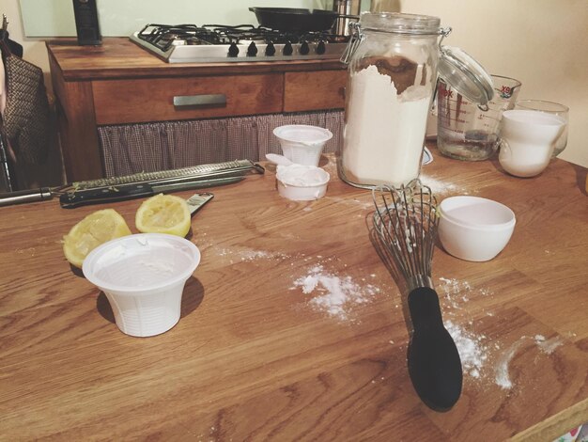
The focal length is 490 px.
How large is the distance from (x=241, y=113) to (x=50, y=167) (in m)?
0.94

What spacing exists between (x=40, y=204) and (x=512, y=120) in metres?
0.87

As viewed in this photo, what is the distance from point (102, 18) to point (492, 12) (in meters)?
1.47

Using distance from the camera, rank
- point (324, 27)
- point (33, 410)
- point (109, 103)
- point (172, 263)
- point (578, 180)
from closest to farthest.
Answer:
point (33, 410) < point (172, 263) < point (578, 180) < point (109, 103) < point (324, 27)

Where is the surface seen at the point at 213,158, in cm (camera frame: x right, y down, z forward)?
(-29, -22, 172)

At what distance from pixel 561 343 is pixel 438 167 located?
56 cm

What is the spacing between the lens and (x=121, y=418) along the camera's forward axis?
0.43 metres

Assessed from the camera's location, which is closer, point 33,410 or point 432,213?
point 33,410

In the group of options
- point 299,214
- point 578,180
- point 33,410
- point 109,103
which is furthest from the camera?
point 109,103

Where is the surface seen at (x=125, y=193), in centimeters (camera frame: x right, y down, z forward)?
(-28, -5, 81)

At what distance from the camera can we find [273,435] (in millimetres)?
417

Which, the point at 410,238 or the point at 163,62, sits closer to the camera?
the point at 410,238

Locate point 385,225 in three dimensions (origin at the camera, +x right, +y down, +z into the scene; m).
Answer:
(0.14, 0.01, 0.77)

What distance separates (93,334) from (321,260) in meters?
0.31

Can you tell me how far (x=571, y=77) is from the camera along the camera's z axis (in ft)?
4.56

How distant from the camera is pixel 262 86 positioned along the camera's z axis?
65.8 inches

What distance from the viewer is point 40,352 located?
0.50 m

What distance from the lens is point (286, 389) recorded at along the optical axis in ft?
1.52

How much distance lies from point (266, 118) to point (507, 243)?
3.73 ft

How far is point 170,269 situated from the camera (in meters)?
0.57

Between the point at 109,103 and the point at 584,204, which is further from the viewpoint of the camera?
the point at 109,103

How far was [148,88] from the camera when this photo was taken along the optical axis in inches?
59.6

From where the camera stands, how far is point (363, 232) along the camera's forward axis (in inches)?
30.4
